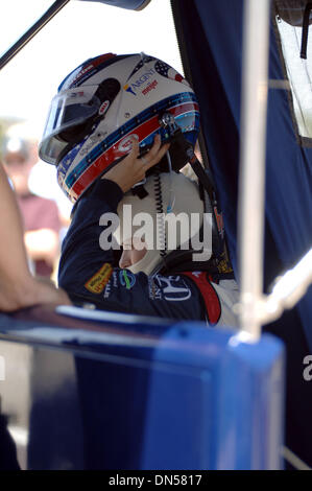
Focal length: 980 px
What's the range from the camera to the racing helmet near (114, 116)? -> Roughly 184.8 cm.
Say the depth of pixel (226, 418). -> Roughly 110.7 cm.
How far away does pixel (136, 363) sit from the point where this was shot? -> Roughly 115.3 cm.
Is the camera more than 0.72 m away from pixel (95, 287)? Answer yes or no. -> Yes.
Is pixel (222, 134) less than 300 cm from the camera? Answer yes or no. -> Yes.
